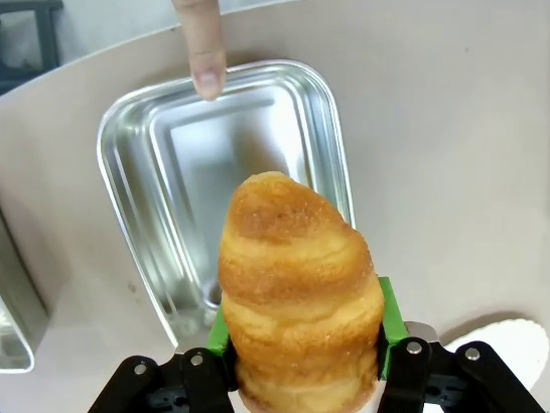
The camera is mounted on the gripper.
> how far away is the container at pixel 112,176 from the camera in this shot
7.3 inches
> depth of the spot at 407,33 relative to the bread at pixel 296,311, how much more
4.4 inches
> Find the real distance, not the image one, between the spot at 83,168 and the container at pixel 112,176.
2.7 inches
